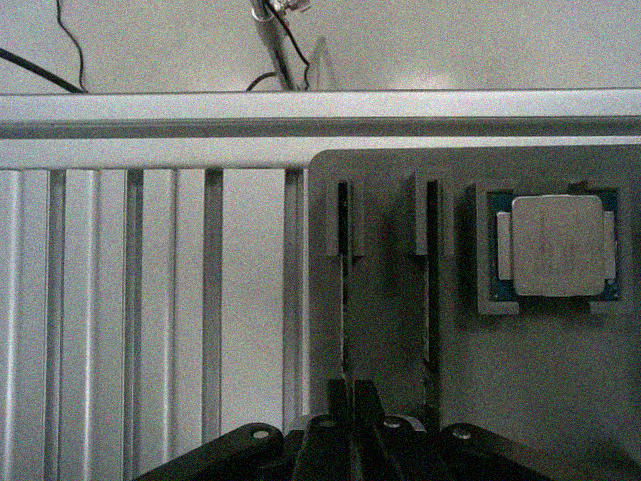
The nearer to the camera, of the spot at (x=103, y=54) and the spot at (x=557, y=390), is the spot at (x=557, y=390).
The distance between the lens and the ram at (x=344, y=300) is 17.3 centimeters.
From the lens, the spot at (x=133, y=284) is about 19.5 centimeters away.
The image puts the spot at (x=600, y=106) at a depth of 18.5 centimeters.
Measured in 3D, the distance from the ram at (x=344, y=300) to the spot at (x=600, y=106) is 15.3 centimeters.
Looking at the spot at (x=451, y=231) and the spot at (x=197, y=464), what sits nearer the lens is the spot at (x=197, y=464).
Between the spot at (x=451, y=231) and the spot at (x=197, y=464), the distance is 12.0 centimeters.
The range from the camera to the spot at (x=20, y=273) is 19.7 centimeters.
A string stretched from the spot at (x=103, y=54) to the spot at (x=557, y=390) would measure 129.5 centimeters.
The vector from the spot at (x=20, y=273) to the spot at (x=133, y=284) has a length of 5.9 centimeters.
